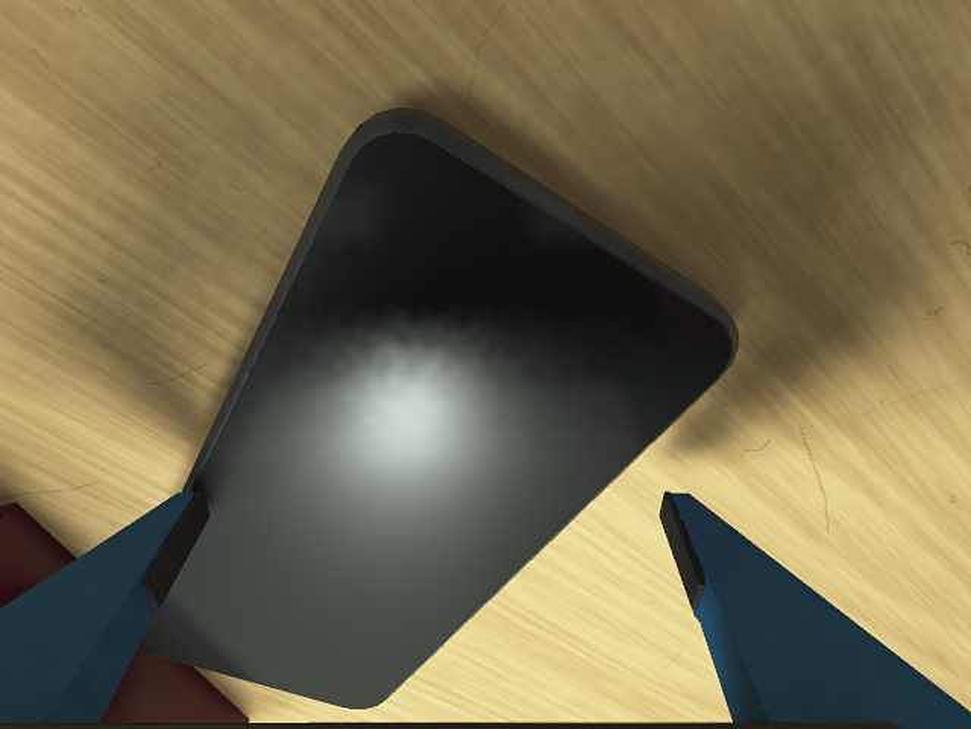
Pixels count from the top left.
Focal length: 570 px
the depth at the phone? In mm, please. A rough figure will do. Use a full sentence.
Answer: The z-distance from the camera to the phone is 106 mm.
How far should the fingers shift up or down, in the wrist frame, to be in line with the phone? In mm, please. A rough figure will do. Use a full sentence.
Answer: Aligning the fingers with the phone, as seen in the wrist camera, takes a vertical move of 22 mm up.
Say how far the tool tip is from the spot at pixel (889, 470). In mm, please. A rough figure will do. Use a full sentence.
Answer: The distance separating the spot at pixel (889, 470) from the fingertips is 100 mm.
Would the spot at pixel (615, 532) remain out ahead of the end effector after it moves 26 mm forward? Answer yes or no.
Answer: no
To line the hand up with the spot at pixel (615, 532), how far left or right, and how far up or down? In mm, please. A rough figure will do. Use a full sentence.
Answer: The sideways and vertical offset from the gripper's axis to the spot at pixel (615, 532) is 41 mm to the right and 20 mm down.
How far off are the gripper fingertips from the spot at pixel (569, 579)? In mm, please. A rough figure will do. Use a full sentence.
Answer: From the fingertips, the distance to the spot at pixel (569, 579) comes to 51 mm.
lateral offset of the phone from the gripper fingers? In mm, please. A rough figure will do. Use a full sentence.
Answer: Centering the tool tip on the phone calls for a sideways translation of 1 mm to the left.
